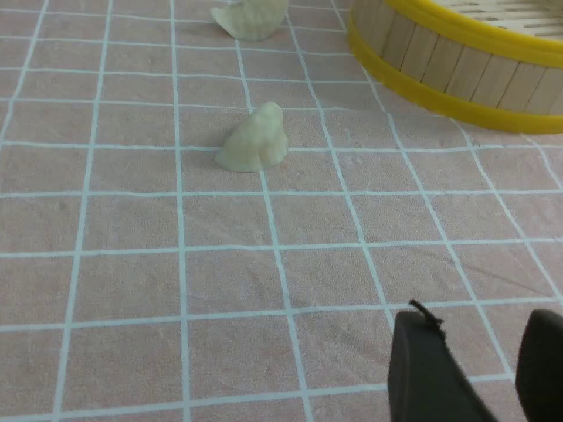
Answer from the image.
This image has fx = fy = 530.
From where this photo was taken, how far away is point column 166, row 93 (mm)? roughly 356 mm
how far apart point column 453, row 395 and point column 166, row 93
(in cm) roughly 30.9 cm
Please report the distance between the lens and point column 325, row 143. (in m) roughly 0.348 m
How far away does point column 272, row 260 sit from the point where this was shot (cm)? roughly 27.1 cm
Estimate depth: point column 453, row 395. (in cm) roughly 8.6 cm
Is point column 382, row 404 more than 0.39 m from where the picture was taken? no
